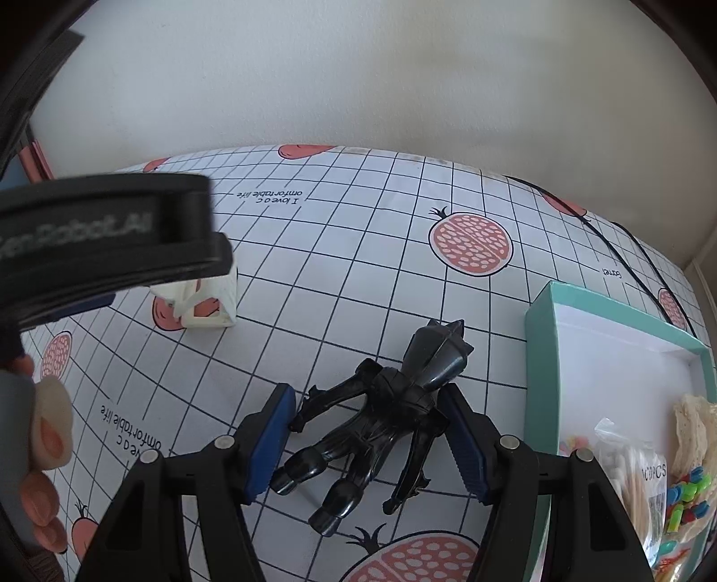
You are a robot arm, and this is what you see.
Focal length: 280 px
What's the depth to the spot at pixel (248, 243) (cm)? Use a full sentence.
The z-distance from the camera to the spot at pixel (248, 243) is 18.2 cm.
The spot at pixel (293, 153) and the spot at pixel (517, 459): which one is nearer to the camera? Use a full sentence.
Looking at the spot at pixel (293, 153) and the spot at pixel (517, 459), the camera sits closer to the spot at pixel (517, 459).
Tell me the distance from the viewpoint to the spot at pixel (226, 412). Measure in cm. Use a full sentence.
Along the camera's viewing axis, the spot at pixel (226, 412) is 11.9 cm out.
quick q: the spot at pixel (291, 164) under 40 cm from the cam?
Yes.
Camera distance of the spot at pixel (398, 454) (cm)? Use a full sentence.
Measured from the camera, the spot at pixel (398, 454) is 11.0 cm away.
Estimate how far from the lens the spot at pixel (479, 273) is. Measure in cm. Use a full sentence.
The spot at pixel (479, 273) appears at a camera distance of 16.4 cm.
